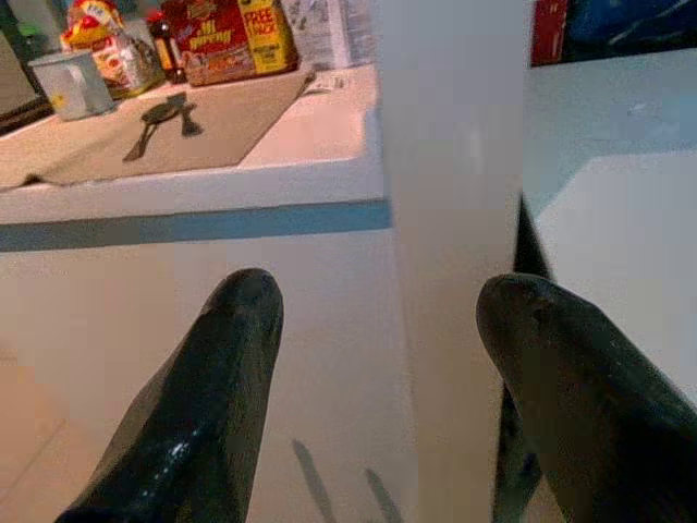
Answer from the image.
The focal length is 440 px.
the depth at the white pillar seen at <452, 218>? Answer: About 12.8in
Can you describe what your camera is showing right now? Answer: My two dark gripper fingers point toward a white counter holding a mug, food packages, a bottle and a brown mat with utensils, with a white pillar to its right and another pale surface beyond it.
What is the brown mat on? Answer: The brown mat is on the white countertop.
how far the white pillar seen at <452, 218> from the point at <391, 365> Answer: About 7.2in
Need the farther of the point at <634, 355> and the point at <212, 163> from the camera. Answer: The point at <212, 163>
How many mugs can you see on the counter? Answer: I can see one mug on the counter.
